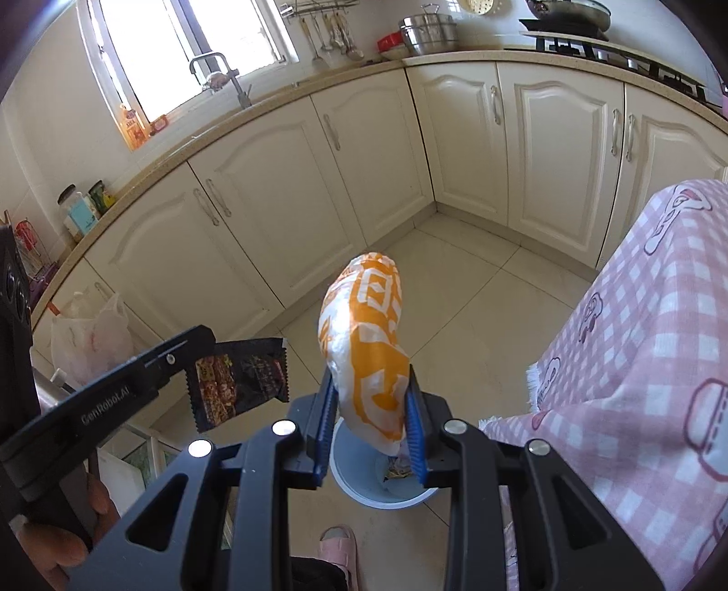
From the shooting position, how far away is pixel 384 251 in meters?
1.27

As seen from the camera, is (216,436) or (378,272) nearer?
(378,272)

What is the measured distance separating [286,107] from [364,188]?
44.4 centimetres

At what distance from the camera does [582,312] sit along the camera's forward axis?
0.26 meters

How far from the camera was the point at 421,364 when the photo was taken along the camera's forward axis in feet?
2.84

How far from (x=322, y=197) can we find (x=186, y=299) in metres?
0.59

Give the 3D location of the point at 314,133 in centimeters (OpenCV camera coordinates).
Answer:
(-17.4, -56.1, 78.9)

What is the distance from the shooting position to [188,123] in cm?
90.1

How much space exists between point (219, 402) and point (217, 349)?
36mm

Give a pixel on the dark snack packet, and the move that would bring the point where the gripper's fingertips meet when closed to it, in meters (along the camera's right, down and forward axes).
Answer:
[238,384], offset (-0.090, 0.019, 0.046)

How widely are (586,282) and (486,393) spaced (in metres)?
0.62

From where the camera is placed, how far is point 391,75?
807mm

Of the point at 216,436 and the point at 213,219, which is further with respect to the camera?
the point at 216,436

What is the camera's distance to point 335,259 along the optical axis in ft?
3.66

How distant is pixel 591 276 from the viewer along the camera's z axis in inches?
31.87

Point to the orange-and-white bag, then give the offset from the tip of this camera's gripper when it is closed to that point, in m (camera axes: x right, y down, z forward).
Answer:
[369,346], offset (0.000, -0.020, -0.021)

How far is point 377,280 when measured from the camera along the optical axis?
6.05 inches

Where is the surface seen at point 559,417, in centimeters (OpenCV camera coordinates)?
(11.4, 6.7, 12.8)

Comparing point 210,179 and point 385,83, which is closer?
point 210,179
